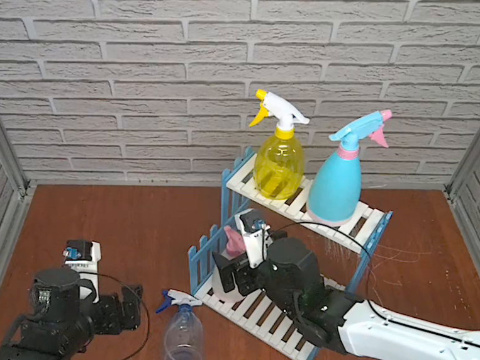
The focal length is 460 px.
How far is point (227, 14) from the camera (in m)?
0.909
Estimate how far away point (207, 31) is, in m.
0.937
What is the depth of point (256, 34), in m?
0.947
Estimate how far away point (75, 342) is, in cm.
60.1
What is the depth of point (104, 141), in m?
1.159
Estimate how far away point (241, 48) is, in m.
0.969
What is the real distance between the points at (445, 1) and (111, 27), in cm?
66.8
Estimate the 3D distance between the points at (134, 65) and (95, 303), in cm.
57.2
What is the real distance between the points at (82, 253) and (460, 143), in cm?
98.8
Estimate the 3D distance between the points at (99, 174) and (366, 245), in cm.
77.0
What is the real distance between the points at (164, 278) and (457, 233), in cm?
73.6
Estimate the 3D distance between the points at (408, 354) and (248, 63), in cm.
70.2
